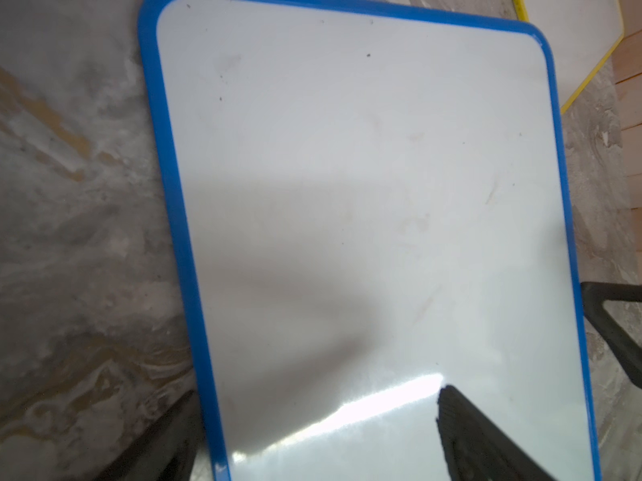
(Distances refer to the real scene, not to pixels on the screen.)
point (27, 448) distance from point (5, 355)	2.5 cm
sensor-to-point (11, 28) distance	7.8 cm
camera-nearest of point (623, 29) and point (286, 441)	point (286, 441)
